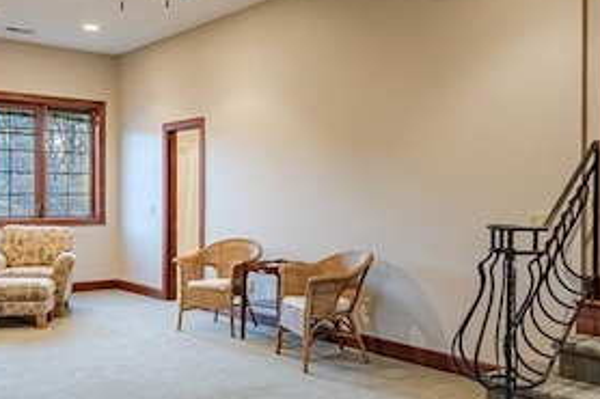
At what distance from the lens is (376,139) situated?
569cm

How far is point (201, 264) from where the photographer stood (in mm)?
6968

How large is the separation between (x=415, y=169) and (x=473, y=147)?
56 cm

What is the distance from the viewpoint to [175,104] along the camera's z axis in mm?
8206

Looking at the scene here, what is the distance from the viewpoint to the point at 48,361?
5267 millimetres

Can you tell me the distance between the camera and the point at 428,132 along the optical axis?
527 cm

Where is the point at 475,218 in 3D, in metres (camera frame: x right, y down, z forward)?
(1.25, 0.14, 4.94)

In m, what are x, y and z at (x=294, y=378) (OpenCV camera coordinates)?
(-0.04, 1.28, 4.88)

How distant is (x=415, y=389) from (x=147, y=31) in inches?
210

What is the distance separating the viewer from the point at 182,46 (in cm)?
809

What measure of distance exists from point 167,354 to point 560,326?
2.99m

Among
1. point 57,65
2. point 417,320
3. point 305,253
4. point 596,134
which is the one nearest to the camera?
point 596,134

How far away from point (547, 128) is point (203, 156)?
4.25m

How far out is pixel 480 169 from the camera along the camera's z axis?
4911 millimetres

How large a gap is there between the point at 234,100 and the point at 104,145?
2.74m

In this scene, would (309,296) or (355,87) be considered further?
(355,87)

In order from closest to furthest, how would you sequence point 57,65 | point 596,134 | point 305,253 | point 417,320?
point 596,134, point 417,320, point 305,253, point 57,65

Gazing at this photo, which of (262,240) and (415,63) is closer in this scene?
(415,63)

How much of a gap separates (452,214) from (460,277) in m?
0.46

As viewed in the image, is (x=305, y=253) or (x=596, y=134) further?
(x=305, y=253)

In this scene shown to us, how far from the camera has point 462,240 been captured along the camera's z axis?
197 inches

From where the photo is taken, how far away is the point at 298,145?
650 cm

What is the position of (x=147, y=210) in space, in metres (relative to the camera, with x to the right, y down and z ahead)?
(-1.95, 0.14, 8.73)
